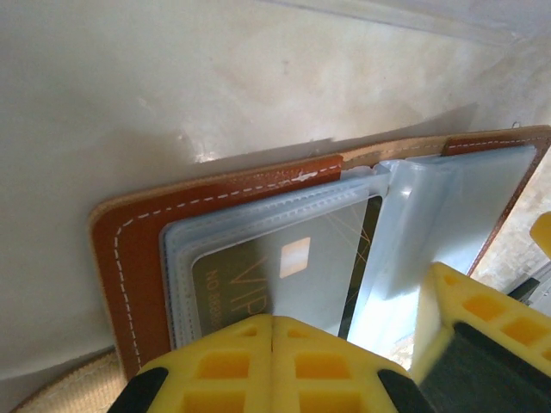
pixel x=85, y=267 camera distance: 64 millimetres
camera-to-pixel x=186, y=173 distance: 66 millimetres
sensor-to-pixel x=232, y=58 distance: 59 millimetres
pixel x=297, y=370 z-depth: 71 millimetres
closer to camera (pixel x=410, y=261 vs pixel x=171, y=167): pixel x=171, y=167
pixel x=218, y=342 distance from lens: 74 millimetres
